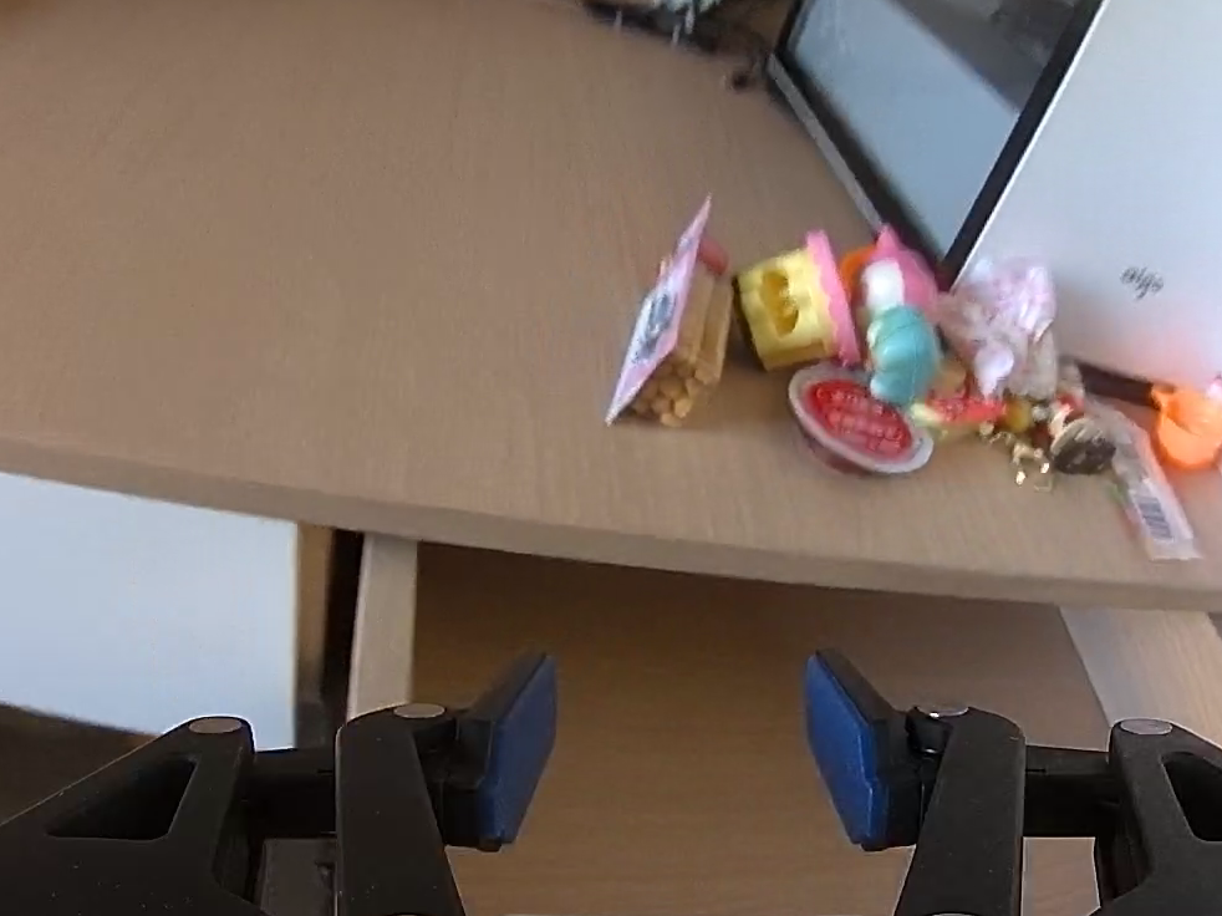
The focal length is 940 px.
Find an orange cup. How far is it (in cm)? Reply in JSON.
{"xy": [1191, 420], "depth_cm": 44.5}
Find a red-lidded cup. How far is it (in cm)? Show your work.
Position in the image: (855, 420)
Edge pixels: (795, 375), (907, 473)
Span in pixels = √((907 - 795)² + (473 - 375)²) = 149 px
Physical span ≈ 5.5 cm
Distance from the camera = focal length × physical span / span in pixels = 940 × 5.5 / 149 = 34.7 cm
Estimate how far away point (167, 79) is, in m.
0.417
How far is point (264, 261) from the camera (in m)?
0.329
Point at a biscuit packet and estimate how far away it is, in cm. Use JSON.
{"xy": [670, 345], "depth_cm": 31.5}
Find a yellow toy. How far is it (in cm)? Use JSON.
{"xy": [788, 294], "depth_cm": 35.6}
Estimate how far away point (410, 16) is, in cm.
57.9
